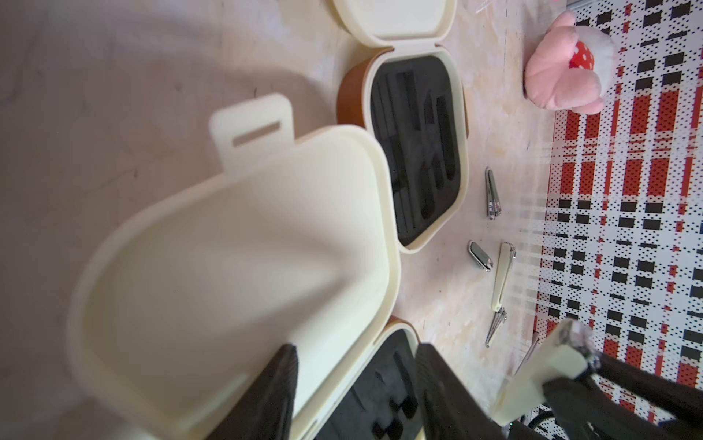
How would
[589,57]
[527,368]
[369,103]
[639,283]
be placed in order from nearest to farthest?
[369,103], [527,368], [589,57], [639,283]

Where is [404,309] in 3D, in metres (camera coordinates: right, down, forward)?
(0.037, 0.064, 0.183)

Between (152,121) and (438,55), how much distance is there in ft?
0.51

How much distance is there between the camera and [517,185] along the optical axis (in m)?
0.36

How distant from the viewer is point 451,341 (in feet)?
0.82

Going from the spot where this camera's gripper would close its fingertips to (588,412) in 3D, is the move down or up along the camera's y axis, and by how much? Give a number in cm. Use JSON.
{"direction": "down", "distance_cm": 2.9}

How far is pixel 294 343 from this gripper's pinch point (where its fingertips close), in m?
0.03

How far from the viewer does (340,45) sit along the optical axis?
0.12 meters

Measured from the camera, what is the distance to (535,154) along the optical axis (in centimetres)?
42.3

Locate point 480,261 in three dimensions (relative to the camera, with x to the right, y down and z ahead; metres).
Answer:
(0.138, 0.045, 0.270)

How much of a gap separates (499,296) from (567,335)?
0.24 meters

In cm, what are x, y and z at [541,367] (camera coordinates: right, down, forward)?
(9.0, 6.7, 11.9)

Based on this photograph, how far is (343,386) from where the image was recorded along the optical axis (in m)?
0.13

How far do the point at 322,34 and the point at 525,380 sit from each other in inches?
7.34

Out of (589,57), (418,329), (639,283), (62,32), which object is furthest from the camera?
(639,283)

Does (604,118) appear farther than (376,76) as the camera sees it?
Yes

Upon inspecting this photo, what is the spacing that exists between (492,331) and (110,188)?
1.316 feet

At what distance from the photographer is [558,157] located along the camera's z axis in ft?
1.88

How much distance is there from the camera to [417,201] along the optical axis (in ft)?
0.51

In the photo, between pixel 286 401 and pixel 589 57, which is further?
pixel 589 57

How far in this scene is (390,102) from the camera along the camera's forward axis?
0.13 m

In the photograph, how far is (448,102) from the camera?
0.17m

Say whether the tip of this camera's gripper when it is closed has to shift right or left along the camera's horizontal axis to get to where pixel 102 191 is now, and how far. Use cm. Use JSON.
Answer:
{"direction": "left", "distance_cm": 7.0}

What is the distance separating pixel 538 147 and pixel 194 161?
20.69 inches

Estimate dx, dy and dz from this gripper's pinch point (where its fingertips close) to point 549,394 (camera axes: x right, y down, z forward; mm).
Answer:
(92, 27, 21)

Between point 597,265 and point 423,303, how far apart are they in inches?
22.88
